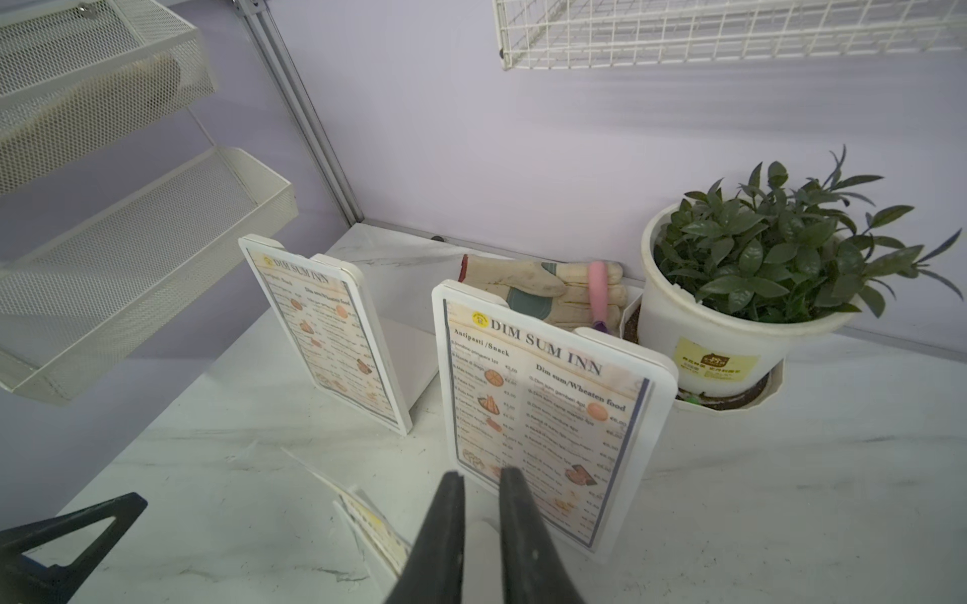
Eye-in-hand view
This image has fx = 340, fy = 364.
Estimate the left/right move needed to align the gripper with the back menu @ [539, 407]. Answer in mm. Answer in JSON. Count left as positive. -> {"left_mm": -44}
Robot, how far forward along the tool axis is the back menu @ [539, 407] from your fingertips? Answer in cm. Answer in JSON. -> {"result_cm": 12.7}
